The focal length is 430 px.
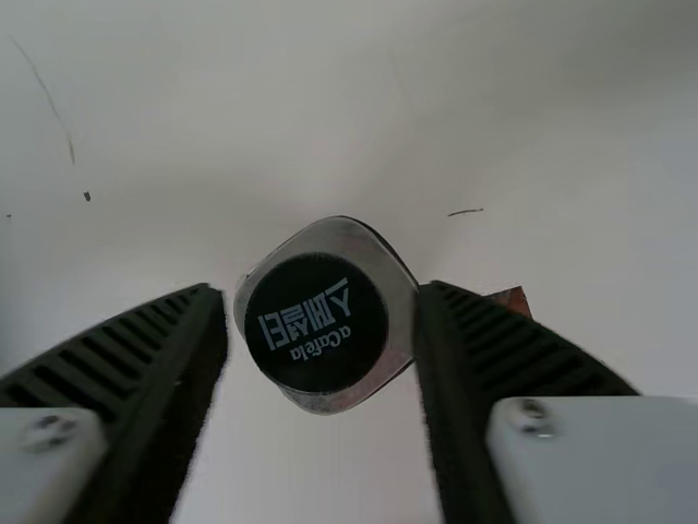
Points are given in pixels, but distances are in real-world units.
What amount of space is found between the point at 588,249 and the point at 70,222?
34.8cm

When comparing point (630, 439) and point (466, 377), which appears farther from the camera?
point (466, 377)

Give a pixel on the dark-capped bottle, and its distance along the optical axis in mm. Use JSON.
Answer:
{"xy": [317, 322], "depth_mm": 114}

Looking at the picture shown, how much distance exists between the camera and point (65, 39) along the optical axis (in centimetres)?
30.1

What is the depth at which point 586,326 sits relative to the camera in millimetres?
267

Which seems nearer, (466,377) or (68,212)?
(466,377)

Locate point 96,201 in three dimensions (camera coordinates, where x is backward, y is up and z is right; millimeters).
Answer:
(-293, 37, -175)

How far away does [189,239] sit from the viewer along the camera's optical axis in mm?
287

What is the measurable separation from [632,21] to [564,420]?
0.316 metres

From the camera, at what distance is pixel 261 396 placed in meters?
0.277

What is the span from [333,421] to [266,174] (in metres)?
0.168

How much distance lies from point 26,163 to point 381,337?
31.2cm

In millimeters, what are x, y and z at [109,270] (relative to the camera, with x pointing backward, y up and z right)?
(-289, -10, -164)

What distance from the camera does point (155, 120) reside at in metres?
0.293

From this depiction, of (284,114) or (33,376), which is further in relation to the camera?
(284,114)

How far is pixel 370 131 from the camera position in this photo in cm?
28.4

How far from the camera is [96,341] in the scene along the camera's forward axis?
9.2 cm

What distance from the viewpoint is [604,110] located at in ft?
0.902
